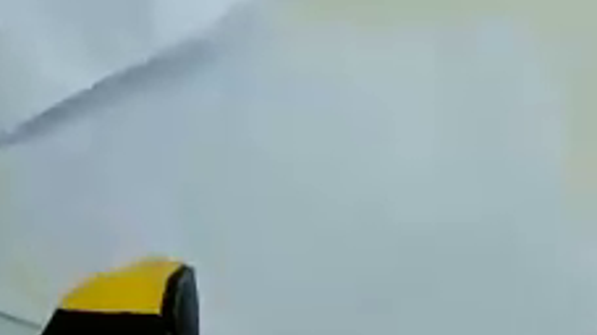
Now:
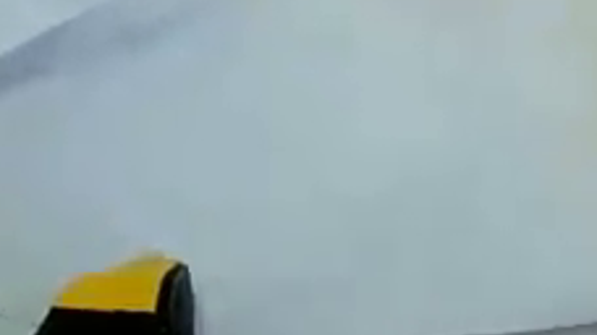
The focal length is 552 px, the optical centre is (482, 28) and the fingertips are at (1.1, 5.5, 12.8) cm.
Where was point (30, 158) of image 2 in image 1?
[79, 190]
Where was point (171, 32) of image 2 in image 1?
[196, 75]
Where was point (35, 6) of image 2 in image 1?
[78, 63]
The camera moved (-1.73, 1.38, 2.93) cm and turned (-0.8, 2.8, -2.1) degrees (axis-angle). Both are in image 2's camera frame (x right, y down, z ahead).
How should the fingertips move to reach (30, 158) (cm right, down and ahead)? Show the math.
Same point in image 1: (79, 190)
Lens distortion: too large to triangulate
Estimated depth ≈ 14.2 cm
Right of the camera ≈ -16.0 cm
Down from the camera ≈ 4.6 cm
Offset = (right, down, depth) - fingertips = (-16.0, 4.6, 14.2) - (1.1, 5.5, 12.8) = (-17.1, -0.9, 1.4) cm
Would closing now pinch that exact spot? no
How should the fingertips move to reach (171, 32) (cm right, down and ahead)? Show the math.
Same point in image 1: (196, 75)
Lens distortion: too large to triangulate
Estimated depth ≈ 22.7 cm
Right of the camera ≈ -14.4 cm
Down from the camera ≈ 0.2 cm
Offset = (right, down, depth) - fingertips = (-14.4, 0.2, 22.7) - (1.1, 5.5, 12.8) = (-15.5, -5.3, 9.9) cm
Would closing now pinch that exact spot? no
